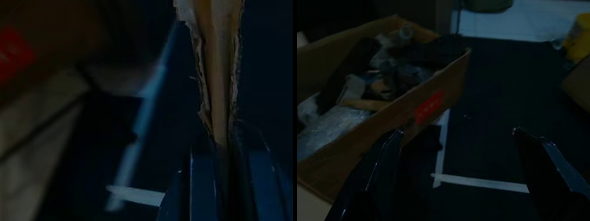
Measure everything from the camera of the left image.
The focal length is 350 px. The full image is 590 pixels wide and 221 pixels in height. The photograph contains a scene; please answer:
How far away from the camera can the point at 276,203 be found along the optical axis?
0.070 metres

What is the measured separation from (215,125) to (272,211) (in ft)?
0.088

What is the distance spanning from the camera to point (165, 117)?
0.958 metres

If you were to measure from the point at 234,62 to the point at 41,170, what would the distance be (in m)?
0.949

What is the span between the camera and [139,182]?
2.871 feet

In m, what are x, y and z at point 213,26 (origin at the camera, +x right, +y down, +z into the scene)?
(0.018, -0.022, 0.090)

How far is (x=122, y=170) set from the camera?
907mm

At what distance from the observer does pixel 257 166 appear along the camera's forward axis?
7.8cm

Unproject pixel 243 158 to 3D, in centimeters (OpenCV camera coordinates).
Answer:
(2.3, 1.1, 8.2)

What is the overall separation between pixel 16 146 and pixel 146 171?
299 millimetres

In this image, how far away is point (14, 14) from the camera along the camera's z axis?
1.623 ft

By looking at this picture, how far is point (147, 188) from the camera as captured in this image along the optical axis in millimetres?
861

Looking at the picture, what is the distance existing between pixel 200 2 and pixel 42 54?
500 millimetres

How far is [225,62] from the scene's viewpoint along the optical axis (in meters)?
0.088

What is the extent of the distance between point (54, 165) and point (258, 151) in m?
0.936

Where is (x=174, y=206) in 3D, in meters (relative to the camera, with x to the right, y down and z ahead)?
(0.006, 0.020, 0.074)

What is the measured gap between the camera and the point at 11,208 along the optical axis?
93.9 centimetres

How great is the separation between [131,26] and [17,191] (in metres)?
0.509
